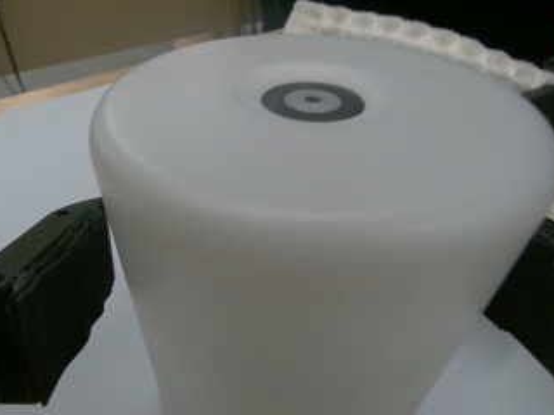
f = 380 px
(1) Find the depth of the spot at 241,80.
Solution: 7.0 cm
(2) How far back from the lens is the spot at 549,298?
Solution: 7.3 cm
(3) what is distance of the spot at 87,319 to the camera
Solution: 7.7 cm
